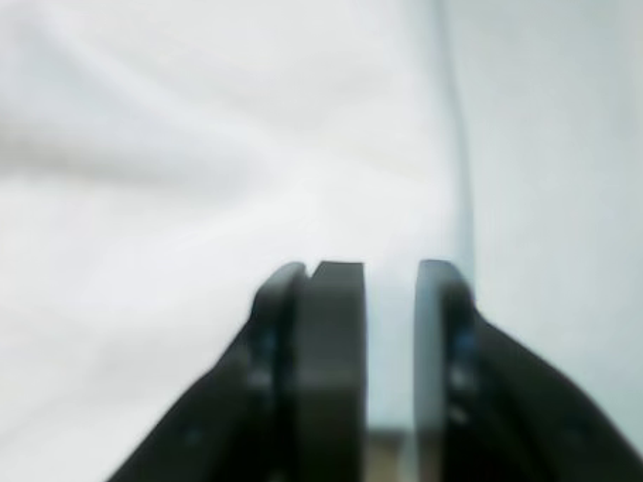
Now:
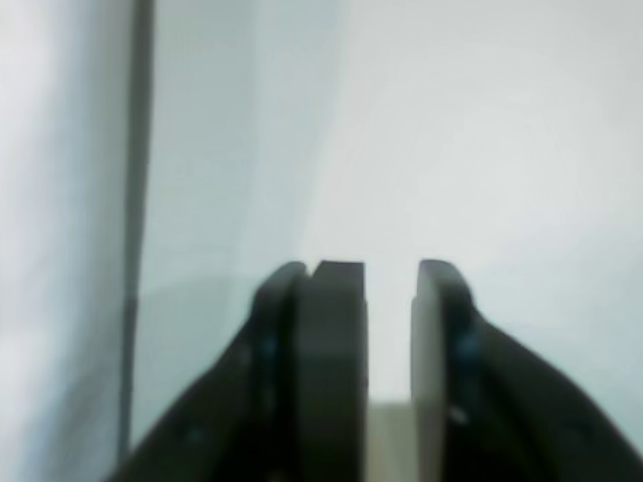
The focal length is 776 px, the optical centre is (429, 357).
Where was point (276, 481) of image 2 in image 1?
on the gripper
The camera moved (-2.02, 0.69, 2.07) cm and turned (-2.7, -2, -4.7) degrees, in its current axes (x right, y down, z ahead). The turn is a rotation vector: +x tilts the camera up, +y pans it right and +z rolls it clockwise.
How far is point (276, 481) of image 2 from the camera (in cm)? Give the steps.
Same point in image 1: it moves with the camera, so can't triangulate
Depth by eye ≈ 9.0 cm
